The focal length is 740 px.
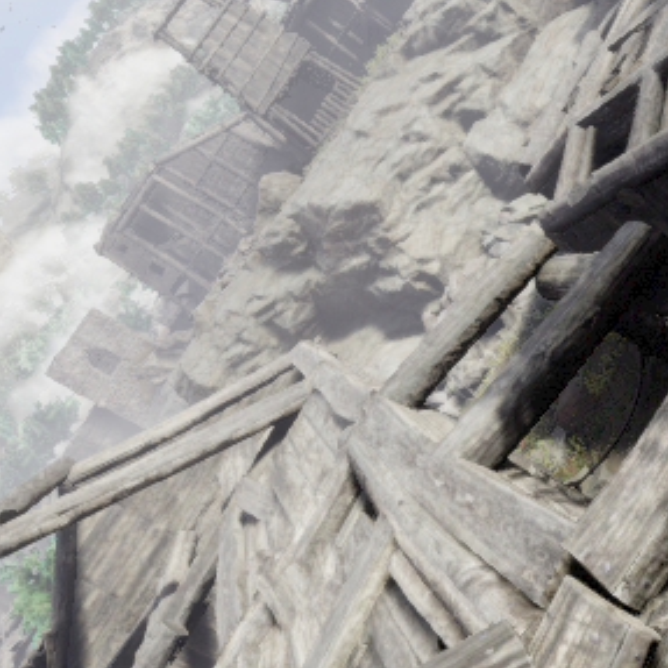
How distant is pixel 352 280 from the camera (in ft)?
81.7

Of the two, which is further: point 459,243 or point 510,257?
point 459,243

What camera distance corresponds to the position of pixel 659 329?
782 cm

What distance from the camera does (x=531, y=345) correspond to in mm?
5515

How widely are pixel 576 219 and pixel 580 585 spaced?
31.0ft

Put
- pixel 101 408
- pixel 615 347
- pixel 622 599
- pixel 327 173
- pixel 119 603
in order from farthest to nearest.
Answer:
pixel 101 408 > pixel 327 173 > pixel 119 603 > pixel 615 347 > pixel 622 599

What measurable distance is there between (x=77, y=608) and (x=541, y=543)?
48.9ft

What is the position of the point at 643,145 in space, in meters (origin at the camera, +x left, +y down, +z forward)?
(-4.34, -2.65, 9.73)

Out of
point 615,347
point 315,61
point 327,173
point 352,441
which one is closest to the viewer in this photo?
point 352,441

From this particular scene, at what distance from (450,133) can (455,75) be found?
2.09 metres

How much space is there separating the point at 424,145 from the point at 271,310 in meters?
7.75

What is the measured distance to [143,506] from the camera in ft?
54.8

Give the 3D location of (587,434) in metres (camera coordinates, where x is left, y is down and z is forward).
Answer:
(-4.80, 1.87, 13.89)

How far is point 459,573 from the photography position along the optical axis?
4202 millimetres

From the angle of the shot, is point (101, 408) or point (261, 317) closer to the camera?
point (261, 317)

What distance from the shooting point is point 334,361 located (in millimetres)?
14046

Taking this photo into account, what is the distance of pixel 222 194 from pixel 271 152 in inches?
184

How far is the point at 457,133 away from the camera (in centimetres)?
2426

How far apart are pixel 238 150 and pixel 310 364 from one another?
40956mm

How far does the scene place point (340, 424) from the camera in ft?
30.0

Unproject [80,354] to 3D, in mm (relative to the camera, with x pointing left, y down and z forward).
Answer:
(19723, 1153, 64414)

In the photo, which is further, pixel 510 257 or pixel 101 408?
pixel 101 408

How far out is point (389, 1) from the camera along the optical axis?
37.0 m
